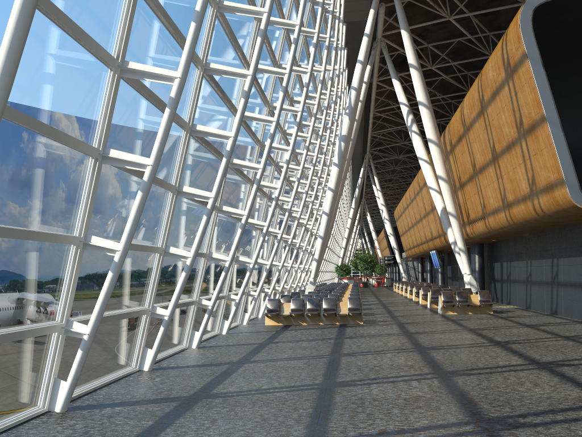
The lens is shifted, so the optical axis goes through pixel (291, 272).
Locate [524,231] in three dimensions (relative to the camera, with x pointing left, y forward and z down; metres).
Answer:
(-8.63, 18.50, -1.54)

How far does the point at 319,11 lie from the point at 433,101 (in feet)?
119

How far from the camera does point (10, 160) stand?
4.90 metres

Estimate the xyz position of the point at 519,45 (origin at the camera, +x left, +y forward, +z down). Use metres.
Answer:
(-5.66, 12.40, -5.63)

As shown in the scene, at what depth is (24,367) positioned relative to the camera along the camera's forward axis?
5.88 meters

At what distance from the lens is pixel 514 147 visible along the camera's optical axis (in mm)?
14626

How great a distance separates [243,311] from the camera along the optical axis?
17154 mm

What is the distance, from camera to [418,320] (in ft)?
55.6

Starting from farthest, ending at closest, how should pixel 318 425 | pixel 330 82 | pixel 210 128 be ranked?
pixel 330 82 > pixel 210 128 > pixel 318 425

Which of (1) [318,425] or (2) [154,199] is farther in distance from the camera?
(2) [154,199]

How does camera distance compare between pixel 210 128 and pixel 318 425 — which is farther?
pixel 210 128

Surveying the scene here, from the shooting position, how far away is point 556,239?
17446mm

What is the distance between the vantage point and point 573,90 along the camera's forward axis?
17.6 meters

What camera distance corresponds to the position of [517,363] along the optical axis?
346 inches

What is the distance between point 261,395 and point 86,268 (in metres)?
2.93

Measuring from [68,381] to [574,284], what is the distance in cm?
1547

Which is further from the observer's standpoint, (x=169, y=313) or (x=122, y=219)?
(x=169, y=313)

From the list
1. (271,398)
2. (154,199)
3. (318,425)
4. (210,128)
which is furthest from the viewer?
(210,128)

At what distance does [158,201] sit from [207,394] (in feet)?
11.2

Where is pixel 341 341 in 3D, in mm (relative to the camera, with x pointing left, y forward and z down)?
(-1251, 12324, 1674)

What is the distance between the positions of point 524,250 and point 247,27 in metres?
15.1

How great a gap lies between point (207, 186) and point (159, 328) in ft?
10.4

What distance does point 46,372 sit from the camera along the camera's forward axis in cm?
636
